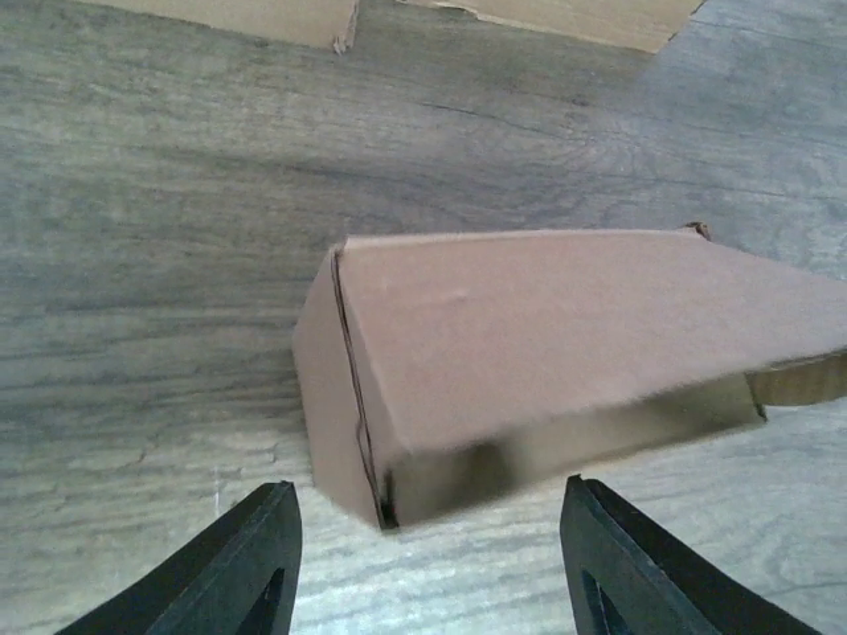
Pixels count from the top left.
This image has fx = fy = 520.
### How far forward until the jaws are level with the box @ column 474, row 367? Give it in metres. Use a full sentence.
Looking down the gripper's axis, the fingertips are behind the box @ column 474, row 367 by 0.006 m.

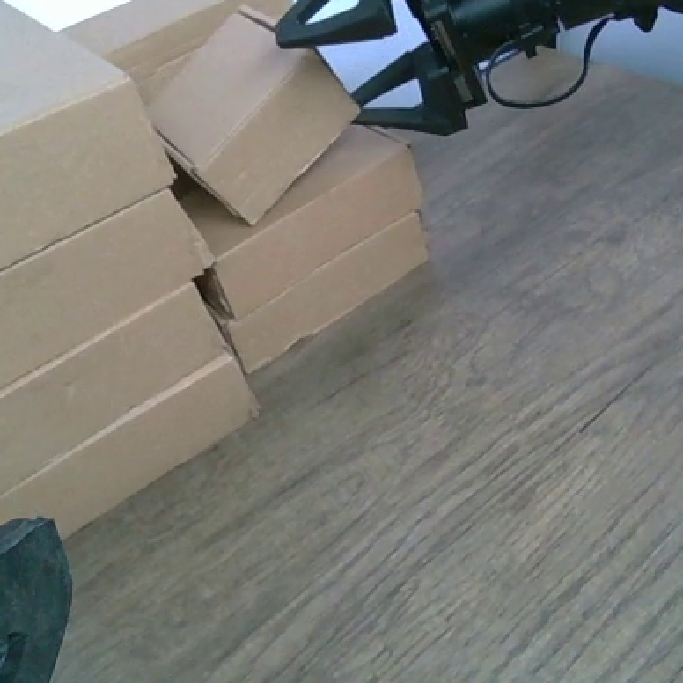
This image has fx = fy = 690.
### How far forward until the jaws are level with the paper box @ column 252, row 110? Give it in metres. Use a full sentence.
Looking down the gripper's axis, the fingertips are behind the paper box @ column 252, row 110 by 0.375 m.

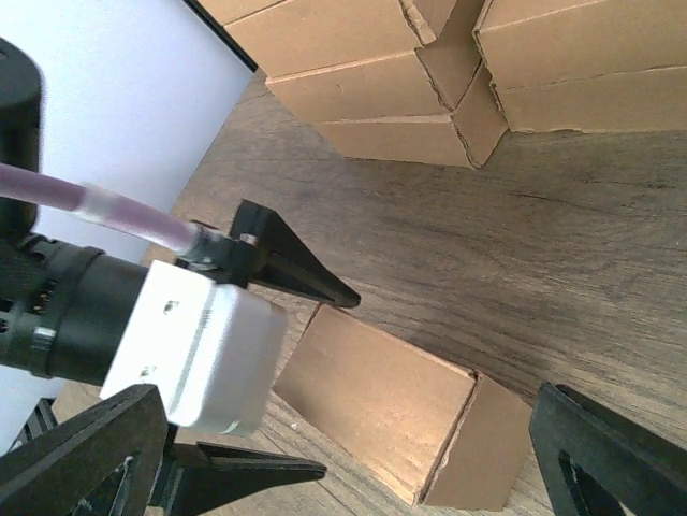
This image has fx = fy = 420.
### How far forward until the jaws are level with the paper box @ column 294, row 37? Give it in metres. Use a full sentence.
Looking down the gripper's axis, the fingertips are behind the paper box @ column 294, row 37 by 0.297 m.

